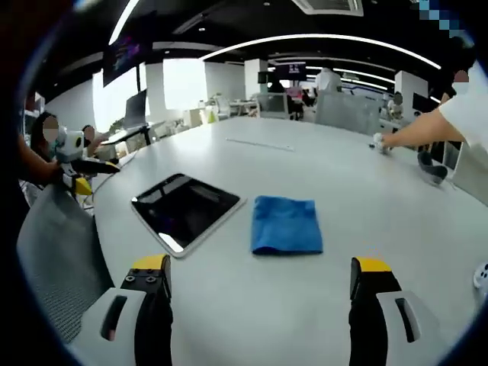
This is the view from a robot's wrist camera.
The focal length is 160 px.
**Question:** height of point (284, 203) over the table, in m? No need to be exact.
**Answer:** 0.02

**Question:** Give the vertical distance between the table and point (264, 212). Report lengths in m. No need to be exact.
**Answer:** 0.02

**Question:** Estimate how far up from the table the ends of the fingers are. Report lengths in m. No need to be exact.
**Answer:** 0.07

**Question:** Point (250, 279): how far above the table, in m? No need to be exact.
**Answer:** 0.00

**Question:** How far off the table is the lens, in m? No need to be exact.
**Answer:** 0.18

